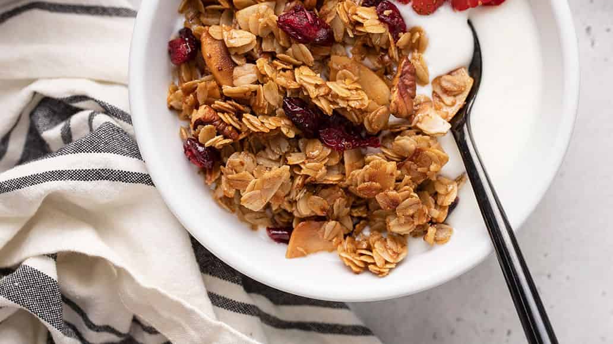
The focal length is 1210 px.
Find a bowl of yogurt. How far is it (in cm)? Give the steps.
Position in the image: (500, 108)
Endpoints: (133, 118), (575, 47)
Apparent size = √((575 − 133)² + (118 − 47)²) = 448 px
Real size ≈ 16.1 cm
Depth = focal length × real size ÷ apparent size = 1210 × 16.1 ÷ 448 = 43.5 cm
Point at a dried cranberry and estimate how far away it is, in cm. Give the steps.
Position in the image: (344, 134)
Endpoints: (321, 127), (380, 145)
Apparent size = √((380 − 321)² + (145 − 127)²) = 62 px
Real size ≈ 2.2 cm
Depth = focal length × real size ÷ apparent size = 1210 × 2.2 ÷ 62 = 42.9 cm
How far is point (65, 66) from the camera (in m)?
0.480
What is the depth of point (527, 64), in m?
0.441
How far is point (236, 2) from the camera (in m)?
0.431
